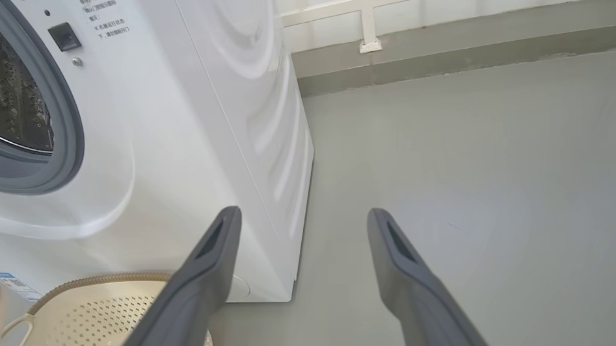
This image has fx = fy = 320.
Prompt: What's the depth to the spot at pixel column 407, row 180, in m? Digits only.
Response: 0.646

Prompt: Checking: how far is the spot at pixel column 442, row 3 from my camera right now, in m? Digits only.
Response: 1.001

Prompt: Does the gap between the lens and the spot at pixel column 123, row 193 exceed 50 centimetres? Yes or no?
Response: no

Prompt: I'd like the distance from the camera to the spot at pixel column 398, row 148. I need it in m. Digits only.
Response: 0.733

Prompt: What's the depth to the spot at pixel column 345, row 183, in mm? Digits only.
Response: 691

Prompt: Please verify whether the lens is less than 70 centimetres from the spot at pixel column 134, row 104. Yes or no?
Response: yes

